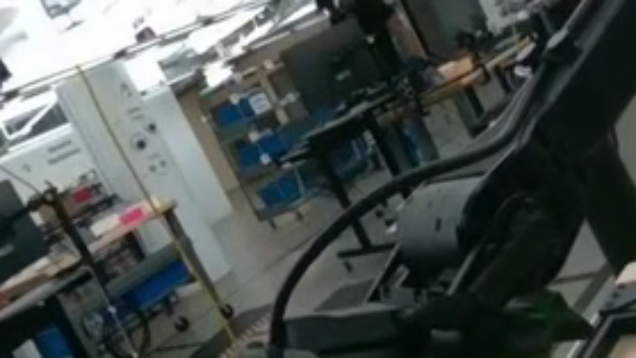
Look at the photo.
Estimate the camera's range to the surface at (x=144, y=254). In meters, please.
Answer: 4.81 m
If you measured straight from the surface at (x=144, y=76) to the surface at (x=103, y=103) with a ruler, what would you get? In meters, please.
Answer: 0.43 m
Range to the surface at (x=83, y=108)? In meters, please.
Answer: 5.00 m
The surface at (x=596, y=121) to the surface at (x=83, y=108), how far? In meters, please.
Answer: 4.97 m
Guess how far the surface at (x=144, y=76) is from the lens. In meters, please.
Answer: 5.26 m
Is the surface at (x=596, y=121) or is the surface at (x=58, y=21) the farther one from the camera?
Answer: The surface at (x=58, y=21)
